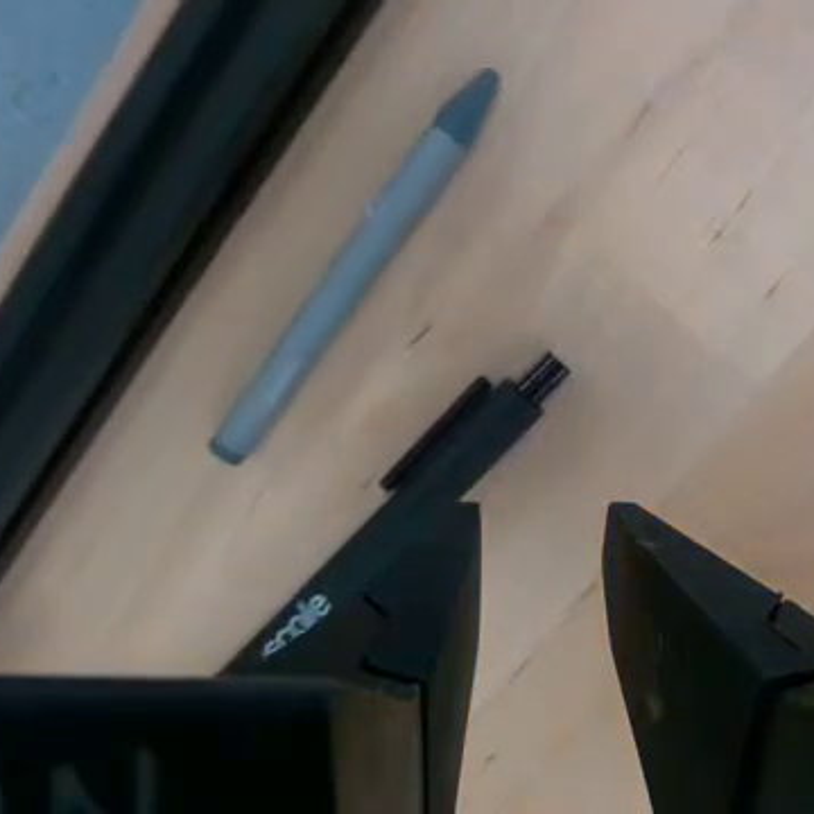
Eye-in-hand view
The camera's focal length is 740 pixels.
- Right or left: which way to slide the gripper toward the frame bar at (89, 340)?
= left
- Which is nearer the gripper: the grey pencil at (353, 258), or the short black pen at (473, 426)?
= short black pen
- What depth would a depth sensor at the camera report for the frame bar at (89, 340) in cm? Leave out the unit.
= 13.0
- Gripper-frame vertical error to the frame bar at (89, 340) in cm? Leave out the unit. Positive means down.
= -2.3
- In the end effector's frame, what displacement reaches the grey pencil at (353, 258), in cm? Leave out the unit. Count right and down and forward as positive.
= -3.3, -3.6, 4.1
